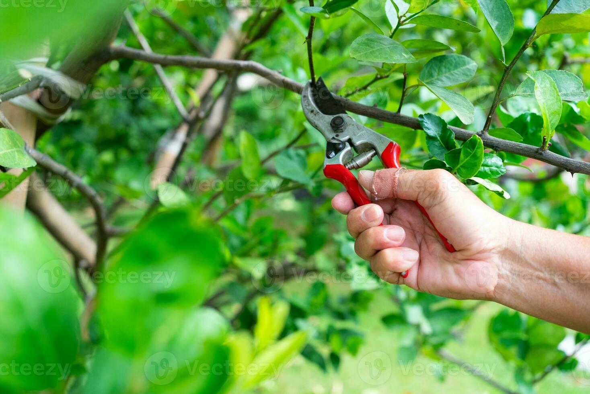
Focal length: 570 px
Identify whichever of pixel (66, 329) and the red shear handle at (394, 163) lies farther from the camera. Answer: red shear handle at (394, 163)
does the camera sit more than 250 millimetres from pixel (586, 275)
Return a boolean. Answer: True
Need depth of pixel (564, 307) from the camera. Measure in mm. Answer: 484
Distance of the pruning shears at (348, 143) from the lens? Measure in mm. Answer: 498
